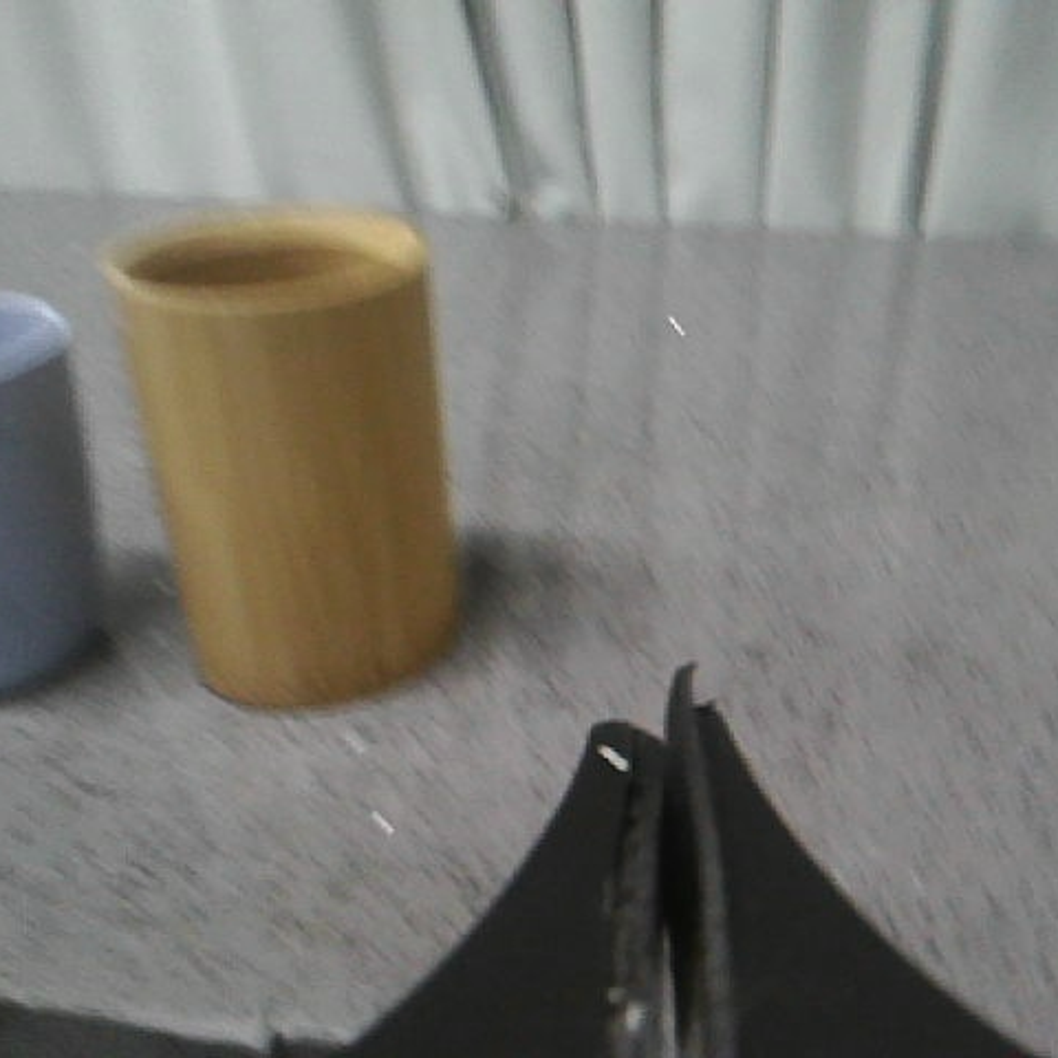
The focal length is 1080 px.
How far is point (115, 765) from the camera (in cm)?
29.9
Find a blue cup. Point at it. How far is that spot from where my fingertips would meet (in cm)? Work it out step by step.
Where the fingertips would meet: at (666, 801), depth ≈ 11.7 cm
Blue cup: at (20, 605), depth ≈ 31.2 cm
Ahead = object depth - fingertip depth = 31.2 - 11.7 = 19.5 cm
Right of the fingertips ≈ -17.9 cm
Down from the fingertips ≈ -0.3 cm
Distance = √(ahead² + right² + down²) = √(19.5² + (-17.9)² + (-0.3)²) = 26.5 cm
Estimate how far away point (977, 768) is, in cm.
29.7
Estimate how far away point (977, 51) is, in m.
0.678
